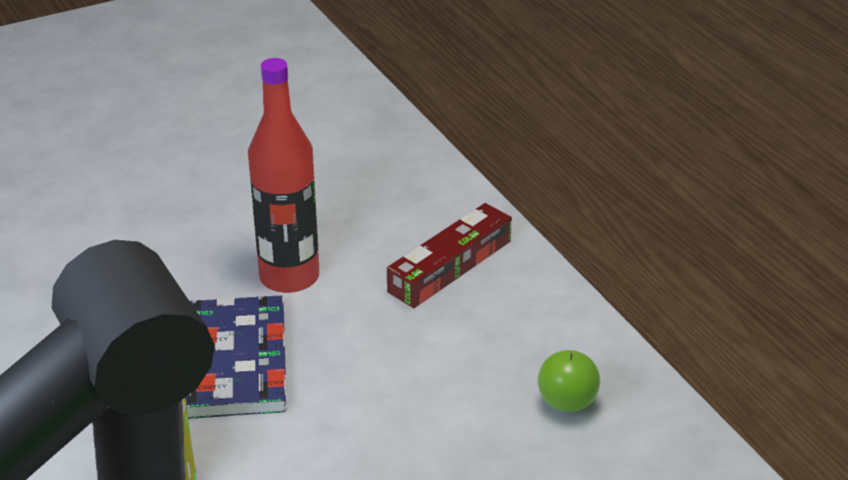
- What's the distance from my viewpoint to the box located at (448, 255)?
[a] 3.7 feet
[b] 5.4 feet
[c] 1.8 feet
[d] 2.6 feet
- b
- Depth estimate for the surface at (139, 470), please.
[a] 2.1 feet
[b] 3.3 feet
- b
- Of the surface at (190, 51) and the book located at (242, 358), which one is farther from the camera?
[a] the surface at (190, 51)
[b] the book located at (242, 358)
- a
